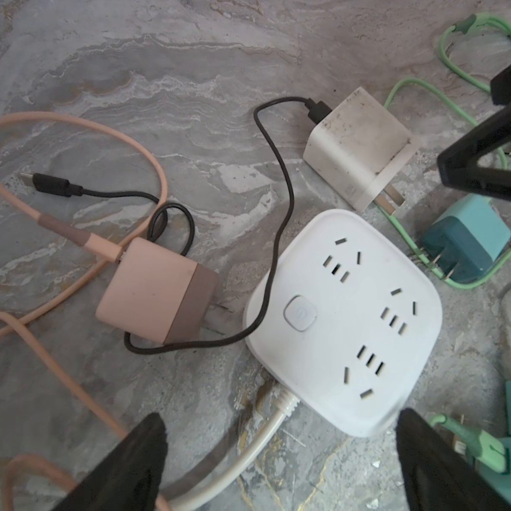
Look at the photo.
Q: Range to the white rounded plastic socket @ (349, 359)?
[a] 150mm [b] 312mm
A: [a]
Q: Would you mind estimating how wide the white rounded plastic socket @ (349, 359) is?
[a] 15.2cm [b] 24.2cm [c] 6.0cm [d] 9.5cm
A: [d]
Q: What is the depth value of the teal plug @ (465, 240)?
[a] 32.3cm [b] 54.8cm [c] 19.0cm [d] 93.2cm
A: [c]
